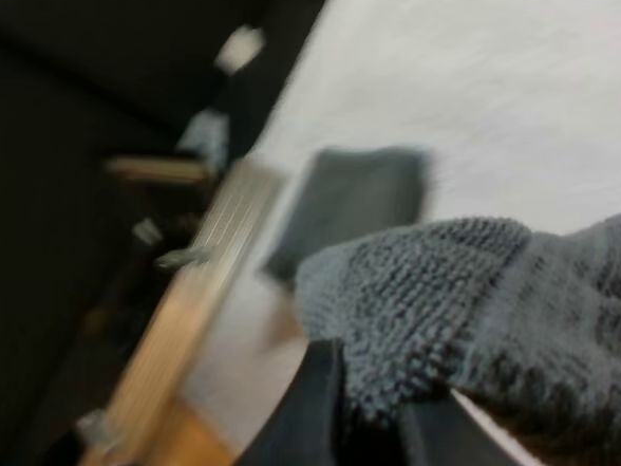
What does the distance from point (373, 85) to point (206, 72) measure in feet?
1.880

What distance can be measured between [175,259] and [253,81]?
496 mm

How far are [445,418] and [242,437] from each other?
0.541 meters

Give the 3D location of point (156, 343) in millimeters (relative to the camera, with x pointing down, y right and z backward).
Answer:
(125, -172, -729)

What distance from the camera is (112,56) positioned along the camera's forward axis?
1.022 meters

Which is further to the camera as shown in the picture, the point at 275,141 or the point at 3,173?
the point at 3,173

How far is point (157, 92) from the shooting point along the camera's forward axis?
1.086 meters

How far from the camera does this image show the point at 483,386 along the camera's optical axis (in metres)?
0.101

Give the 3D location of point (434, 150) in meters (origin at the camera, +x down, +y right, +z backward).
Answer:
(-0.071, 0.107, -0.555)

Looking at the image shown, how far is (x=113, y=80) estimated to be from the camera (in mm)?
1034

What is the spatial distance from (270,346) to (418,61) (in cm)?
30.2

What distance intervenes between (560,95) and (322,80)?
0.273 m

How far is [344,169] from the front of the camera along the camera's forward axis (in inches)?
23.15

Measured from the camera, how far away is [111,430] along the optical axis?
72.6 centimetres

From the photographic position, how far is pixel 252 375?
0.615 m

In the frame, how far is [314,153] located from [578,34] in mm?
270

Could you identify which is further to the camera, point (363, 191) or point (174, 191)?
point (174, 191)

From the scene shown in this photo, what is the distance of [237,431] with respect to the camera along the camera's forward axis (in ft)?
1.980

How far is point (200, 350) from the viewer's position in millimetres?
682

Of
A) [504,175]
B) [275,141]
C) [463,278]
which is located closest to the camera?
[463,278]

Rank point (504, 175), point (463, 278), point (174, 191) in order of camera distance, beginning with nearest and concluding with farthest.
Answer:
point (463, 278) → point (504, 175) → point (174, 191)

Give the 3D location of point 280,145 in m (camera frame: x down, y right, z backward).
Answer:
(-0.096, -0.033, -0.703)

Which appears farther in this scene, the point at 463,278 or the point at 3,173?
the point at 3,173
